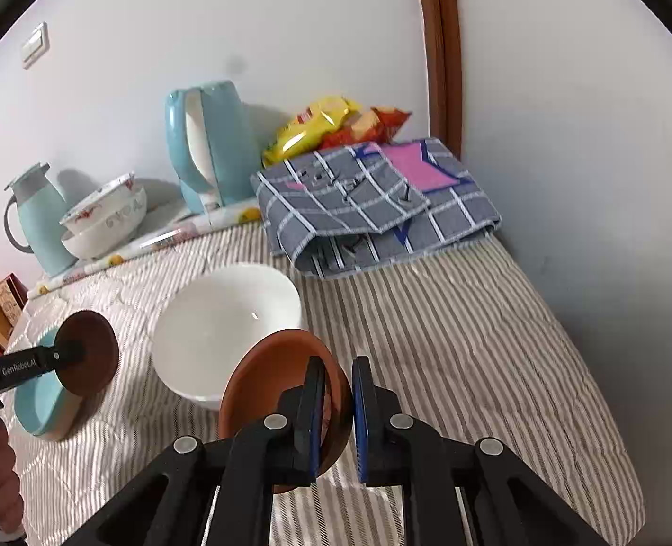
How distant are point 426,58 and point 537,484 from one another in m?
0.644

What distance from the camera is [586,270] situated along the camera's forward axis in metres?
0.277

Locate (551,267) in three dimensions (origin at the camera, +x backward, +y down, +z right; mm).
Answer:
(-350, -13, 323)

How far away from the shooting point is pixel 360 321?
254 millimetres

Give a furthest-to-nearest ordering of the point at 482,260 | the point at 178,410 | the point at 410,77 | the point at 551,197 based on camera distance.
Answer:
1. the point at 410,77
2. the point at 551,197
3. the point at 482,260
4. the point at 178,410

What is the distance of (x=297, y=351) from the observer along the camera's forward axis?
120 mm

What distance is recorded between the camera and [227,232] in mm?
392

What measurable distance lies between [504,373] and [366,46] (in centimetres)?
56.1

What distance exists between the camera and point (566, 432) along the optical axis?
0.478 ft

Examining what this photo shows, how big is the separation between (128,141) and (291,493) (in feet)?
2.077

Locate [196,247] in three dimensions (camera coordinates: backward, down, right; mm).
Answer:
(-379, -38, -197)

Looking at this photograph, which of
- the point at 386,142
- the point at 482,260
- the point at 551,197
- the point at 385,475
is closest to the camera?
the point at 385,475

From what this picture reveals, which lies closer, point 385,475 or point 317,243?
point 385,475

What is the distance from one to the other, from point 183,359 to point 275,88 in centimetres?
48.0

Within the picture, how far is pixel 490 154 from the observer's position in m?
0.438

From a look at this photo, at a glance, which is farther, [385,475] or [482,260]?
[482,260]

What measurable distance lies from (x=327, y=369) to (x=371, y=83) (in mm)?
554

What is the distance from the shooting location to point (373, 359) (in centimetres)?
22.4

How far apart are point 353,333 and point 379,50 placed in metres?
0.516

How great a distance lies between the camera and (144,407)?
0.205 meters

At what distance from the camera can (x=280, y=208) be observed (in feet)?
0.972

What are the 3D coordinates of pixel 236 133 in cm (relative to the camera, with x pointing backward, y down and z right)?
(-37.9, -20.8, -14.7)

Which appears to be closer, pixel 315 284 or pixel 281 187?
pixel 315 284
